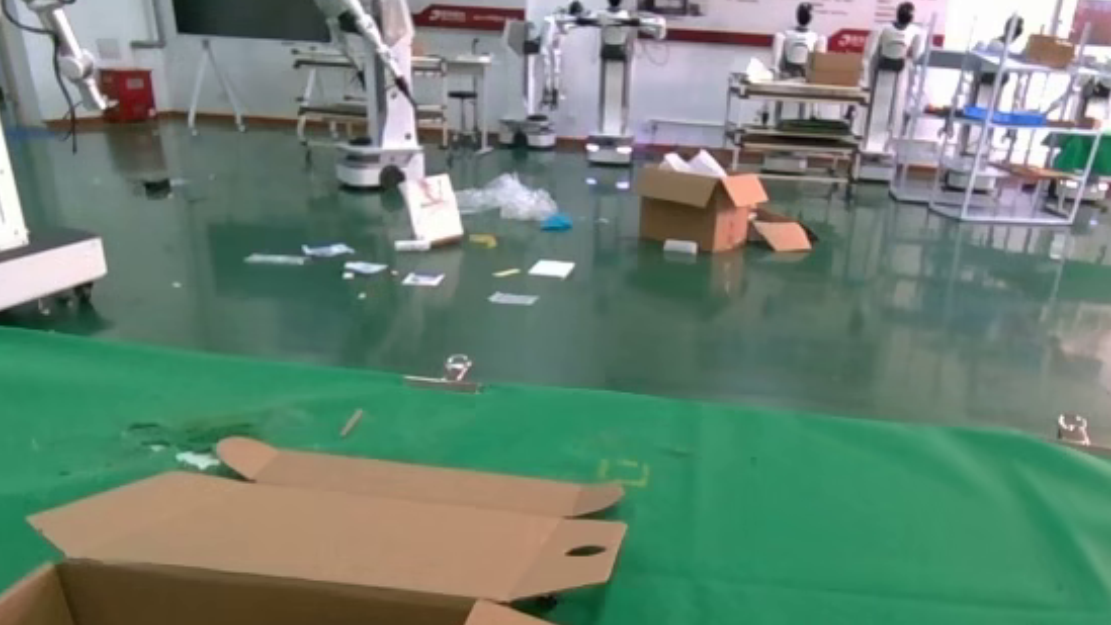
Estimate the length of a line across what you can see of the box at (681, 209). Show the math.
Real size ≈ 54.2 cm
Edges: (642, 207), (747, 214)
Size in the image = √((747 − 642)² + (214 − 207)²) = 105 px
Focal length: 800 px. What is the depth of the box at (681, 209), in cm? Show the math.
Distance from the camera = focal length × real size ÷ size in the image = 800 × 54.2 ÷ 105 = 413.0 cm
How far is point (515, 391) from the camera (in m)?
0.750
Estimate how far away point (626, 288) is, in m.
3.564
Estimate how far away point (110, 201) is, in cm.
415.8
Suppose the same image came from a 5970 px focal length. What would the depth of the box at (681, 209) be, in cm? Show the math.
Distance from the camera = focal length × real size ÷ size in the image = 5970 × 54.2 ÷ 105 = 3081.7 cm
